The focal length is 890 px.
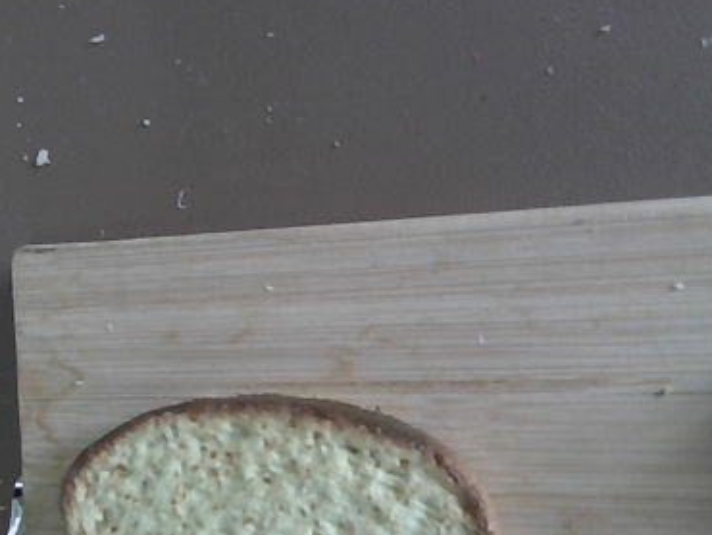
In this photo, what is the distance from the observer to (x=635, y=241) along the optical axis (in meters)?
0.201

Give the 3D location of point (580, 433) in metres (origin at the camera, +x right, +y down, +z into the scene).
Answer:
(0.050, 0.037, 0.202)

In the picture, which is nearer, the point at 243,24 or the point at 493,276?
the point at 493,276

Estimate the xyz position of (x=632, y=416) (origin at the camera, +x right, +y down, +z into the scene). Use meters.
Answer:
(0.060, 0.033, 0.200)

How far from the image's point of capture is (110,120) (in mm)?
246

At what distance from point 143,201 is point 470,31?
0.097m

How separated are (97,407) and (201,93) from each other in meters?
0.088

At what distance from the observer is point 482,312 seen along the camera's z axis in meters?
0.207

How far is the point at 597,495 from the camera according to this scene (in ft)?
0.658

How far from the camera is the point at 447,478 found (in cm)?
19.0

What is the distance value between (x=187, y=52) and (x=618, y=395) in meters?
0.141

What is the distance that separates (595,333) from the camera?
20.2cm

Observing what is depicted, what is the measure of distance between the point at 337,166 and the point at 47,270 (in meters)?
0.081

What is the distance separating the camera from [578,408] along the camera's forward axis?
202 millimetres

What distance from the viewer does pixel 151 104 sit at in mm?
244

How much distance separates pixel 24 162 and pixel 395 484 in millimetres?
142

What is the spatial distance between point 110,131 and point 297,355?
86 mm

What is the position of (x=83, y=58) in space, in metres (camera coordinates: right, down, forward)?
(-0.077, -0.059, 0.248)

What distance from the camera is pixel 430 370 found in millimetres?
209

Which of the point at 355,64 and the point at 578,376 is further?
the point at 355,64

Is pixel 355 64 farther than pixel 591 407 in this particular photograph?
Yes
